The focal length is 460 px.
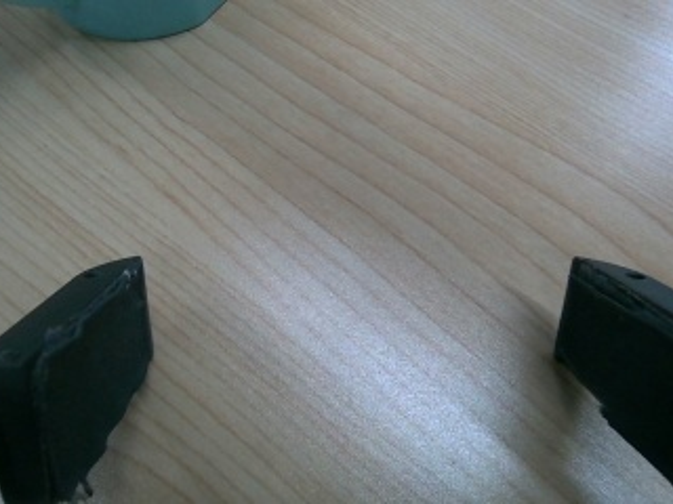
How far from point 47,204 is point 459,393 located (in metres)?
0.11

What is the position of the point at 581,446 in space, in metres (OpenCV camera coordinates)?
(0.049, 0.039, 0.094)

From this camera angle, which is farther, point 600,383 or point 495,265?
point 495,265

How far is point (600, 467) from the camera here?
92mm

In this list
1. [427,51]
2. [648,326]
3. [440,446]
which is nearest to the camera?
[648,326]

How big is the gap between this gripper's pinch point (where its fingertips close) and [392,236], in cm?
1.5

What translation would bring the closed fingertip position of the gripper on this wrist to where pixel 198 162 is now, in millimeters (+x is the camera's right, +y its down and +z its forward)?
(-40, -31, 10)

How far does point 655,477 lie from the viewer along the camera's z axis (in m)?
0.09

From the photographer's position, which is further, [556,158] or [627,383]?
[556,158]

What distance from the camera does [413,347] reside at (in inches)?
4.00

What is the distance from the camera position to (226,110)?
0.13m

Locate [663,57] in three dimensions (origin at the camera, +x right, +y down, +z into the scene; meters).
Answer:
(0.102, -0.061, 0.148)

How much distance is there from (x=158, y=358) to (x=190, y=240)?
0.03m

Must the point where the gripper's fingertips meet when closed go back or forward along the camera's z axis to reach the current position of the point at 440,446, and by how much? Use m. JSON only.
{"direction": "back", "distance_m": 0.020}

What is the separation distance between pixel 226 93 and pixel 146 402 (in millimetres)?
89

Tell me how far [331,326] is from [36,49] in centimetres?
13.1

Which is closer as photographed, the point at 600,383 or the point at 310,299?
the point at 600,383

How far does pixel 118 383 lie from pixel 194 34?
0.12 m

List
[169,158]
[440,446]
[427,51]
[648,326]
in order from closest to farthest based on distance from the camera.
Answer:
[648,326] → [440,446] → [169,158] → [427,51]

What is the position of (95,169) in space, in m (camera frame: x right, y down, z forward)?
(-0.065, -0.023, 0.120)

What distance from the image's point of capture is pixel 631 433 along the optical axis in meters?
0.07

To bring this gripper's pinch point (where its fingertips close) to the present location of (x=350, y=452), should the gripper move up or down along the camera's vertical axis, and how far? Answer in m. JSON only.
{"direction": "down", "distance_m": 0.034}

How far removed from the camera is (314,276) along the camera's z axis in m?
0.11

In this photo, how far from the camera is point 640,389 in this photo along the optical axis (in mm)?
71

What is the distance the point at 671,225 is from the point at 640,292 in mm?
62

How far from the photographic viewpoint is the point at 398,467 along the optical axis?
0.297ft

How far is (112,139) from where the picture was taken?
0.410 feet
